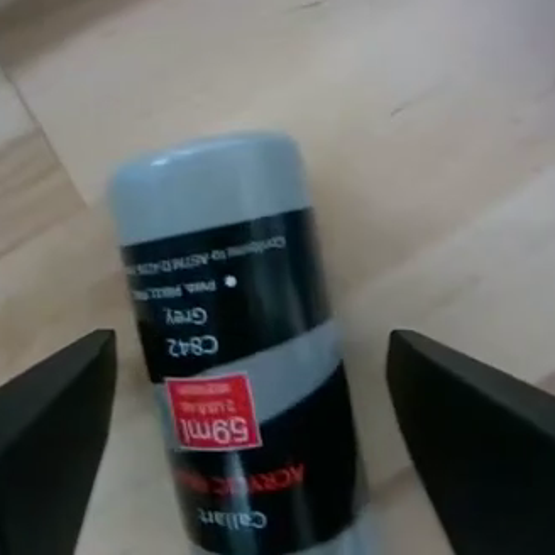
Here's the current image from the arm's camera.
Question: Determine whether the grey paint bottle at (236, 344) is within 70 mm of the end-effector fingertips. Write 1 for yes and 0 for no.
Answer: 1

